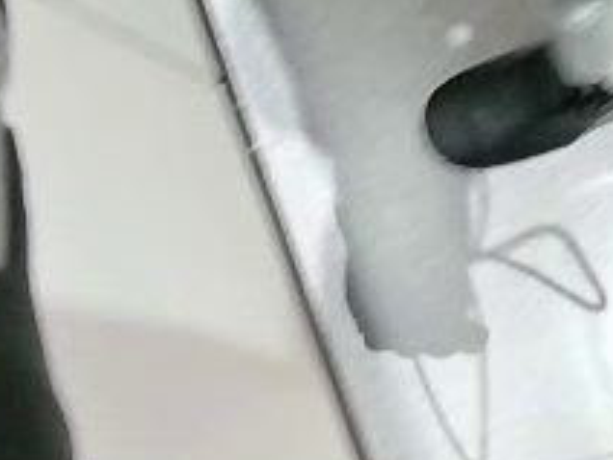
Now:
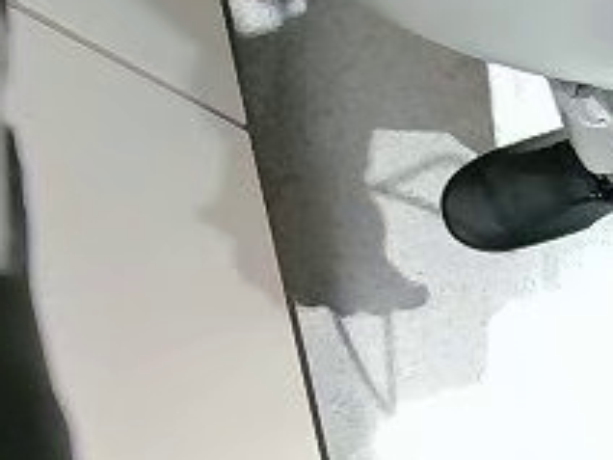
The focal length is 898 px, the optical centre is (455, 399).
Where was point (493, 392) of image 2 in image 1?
[513, 326]
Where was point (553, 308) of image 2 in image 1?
[563, 232]
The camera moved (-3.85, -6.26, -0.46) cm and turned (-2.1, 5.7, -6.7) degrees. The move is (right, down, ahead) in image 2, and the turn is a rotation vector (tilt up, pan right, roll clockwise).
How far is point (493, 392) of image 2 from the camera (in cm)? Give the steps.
In image 1: (513, 326)
Lens distortion: small
With the camera's turn undone = (513, 326) rotated by (2.1, -5.7, 6.7) degrees = (434, 295)
Shift in y = 295 − 392 = -97 px
Pixels from centre = 295 − 399 = -104 px
Depth = (focal length × move down − pixels from centre × move ahead) ÷ shift = (898 × (-6.26) − (-104) × (-0.46)) ÷ (-97) = (-5621.48 − 47.84) ÷ (-97) = -5669.32 ÷ (-97) = 58.4 cm
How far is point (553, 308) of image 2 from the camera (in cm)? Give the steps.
In image 1: (563, 232)
Lens distortion: small
With the camera's turn undone = (563, 232) rotated by (2.1, -5.7, 6.7) degrees = (494, 208)
Shift in y = 208 − 308 = -100 px
Pixels from centre = 208 − 399 = -191 px
Depth = (focal length × move down − pixels from centre × move ahead) ÷ shift = (898 × (-6.26) − (-191) × (-0.46)) ÷ (-100) = (-5621.48 − 87.86) ÷ (-100) = -5709.34 ÷ (-100) = 57.1 cm
